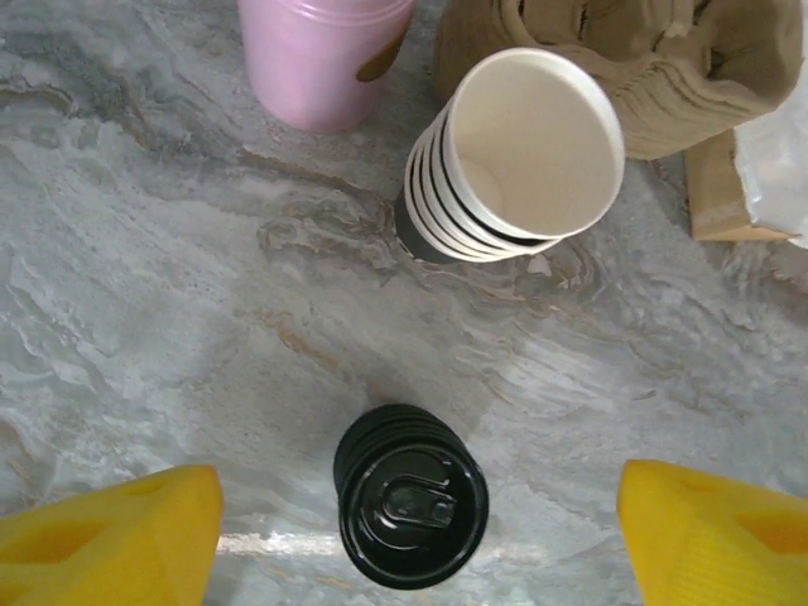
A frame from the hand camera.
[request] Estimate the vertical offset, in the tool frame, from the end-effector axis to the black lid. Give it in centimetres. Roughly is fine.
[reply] down by 17 cm
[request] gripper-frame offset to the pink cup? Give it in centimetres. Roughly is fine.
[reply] left by 5 cm, up by 8 cm, forward by 24 cm
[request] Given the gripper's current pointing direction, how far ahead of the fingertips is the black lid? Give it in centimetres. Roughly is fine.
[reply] 16 cm
